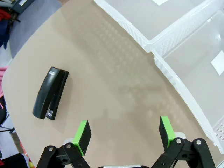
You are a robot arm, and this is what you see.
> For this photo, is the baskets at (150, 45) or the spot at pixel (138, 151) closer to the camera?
the baskets at (150, 45)
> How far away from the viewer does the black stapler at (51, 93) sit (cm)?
24.2 cm
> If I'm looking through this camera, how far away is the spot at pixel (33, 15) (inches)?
64.3 in
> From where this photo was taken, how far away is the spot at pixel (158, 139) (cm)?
22.2 cm
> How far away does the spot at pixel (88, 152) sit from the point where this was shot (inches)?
9.9 in
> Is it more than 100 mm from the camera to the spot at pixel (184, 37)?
yes
